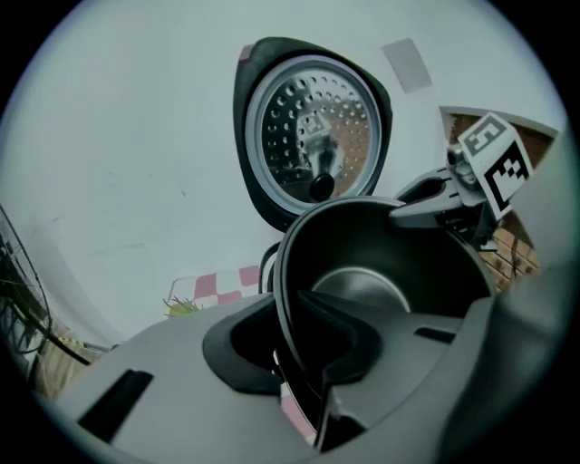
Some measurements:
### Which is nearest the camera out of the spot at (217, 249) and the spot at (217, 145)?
spot at (217, 145)

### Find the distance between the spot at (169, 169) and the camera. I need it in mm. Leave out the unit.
237

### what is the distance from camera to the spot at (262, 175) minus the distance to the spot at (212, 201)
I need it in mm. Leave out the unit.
-149

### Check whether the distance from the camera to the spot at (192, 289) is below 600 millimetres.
Yes

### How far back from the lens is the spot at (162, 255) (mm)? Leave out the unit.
302

